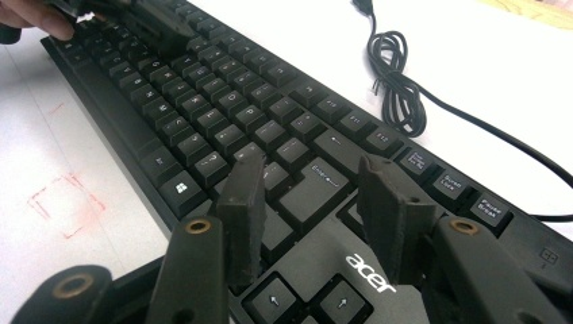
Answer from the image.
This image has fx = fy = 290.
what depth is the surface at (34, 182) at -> From the viewpoint of this photo, the surface at (34, 182) is 0.178 m away.
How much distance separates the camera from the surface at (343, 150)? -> The distance from the camera to the surface at (343, 150) is 0.158 m.
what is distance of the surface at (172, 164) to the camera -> Measured from the camera, the surface at (172, 164) is 0.159 m away.
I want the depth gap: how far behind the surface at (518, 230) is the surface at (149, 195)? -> Relative to the surface at (518, 230), the surface at (149, 195) is further back by 0.023 m.
